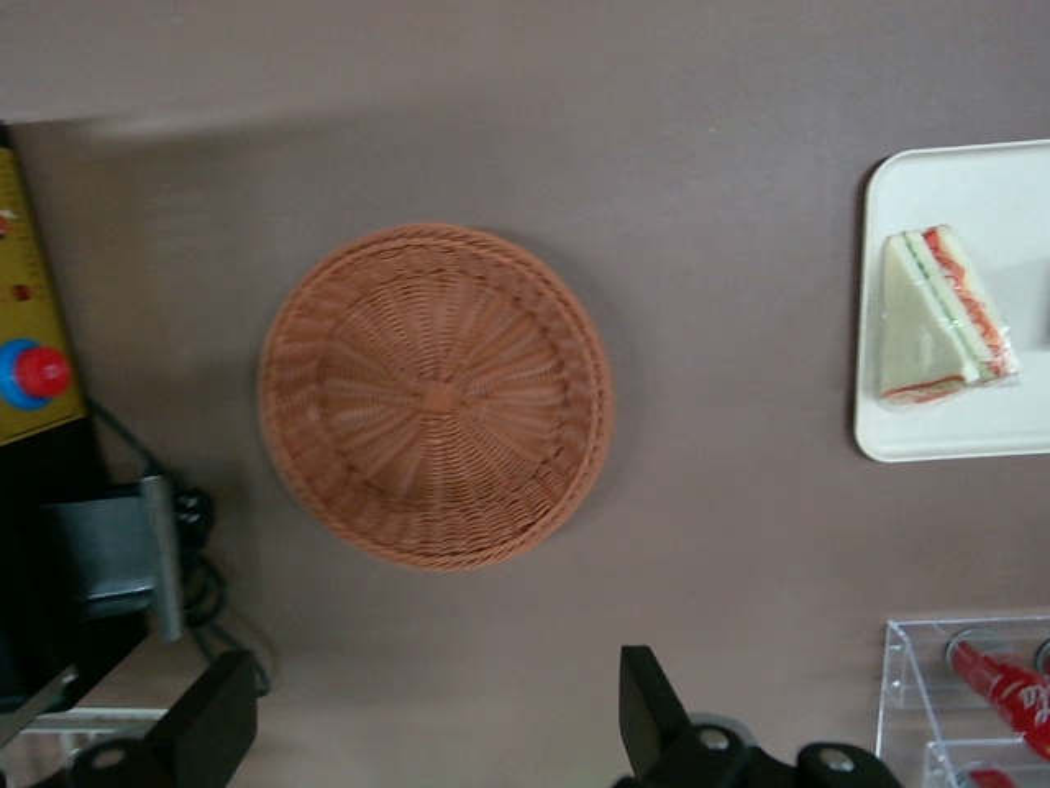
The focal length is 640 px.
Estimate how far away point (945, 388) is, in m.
0.506
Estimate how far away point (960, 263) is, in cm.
50.8
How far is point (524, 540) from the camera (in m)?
0.546
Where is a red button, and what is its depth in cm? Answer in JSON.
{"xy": [35, 371], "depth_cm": 51.2}
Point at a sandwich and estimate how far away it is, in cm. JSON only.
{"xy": [944, 317], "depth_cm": 49.4}
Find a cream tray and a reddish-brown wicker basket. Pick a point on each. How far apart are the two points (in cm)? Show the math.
Cream tray: at (967, 429), depth: about 56.7 cm
Reddish-brown wicker basket: at (433, 396), depth: about 56.5 cm
Gap across the image: about 47.8 cm
Depth gap = 56.7 - 56.5 = 0.2 cm
Total distance = sqrt(gap across the image^2 + depth gap^2) = sqrt(47.8^2 + 0.2^2) = 47.8 cm
